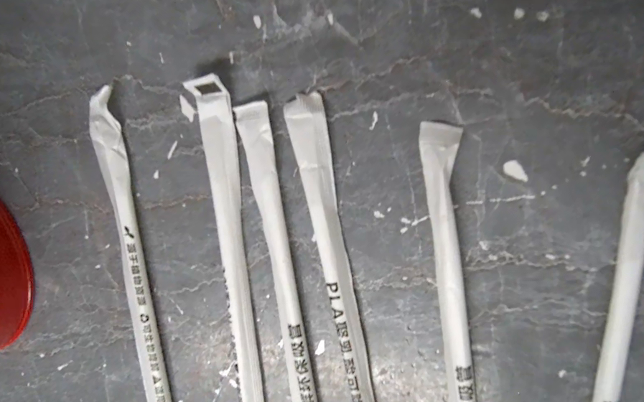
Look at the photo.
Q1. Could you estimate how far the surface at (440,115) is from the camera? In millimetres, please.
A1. 170 millimetres

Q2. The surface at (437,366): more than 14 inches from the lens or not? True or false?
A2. false

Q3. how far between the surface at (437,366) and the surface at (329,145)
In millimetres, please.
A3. 92 millimetres

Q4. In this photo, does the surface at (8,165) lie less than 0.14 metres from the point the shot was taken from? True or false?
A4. false

